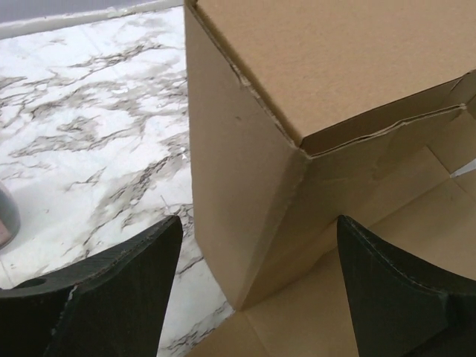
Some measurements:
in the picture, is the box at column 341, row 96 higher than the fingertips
Yes
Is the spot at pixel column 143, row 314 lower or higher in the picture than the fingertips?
Lower
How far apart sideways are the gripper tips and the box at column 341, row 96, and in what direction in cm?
Right: 2.5 centimeters
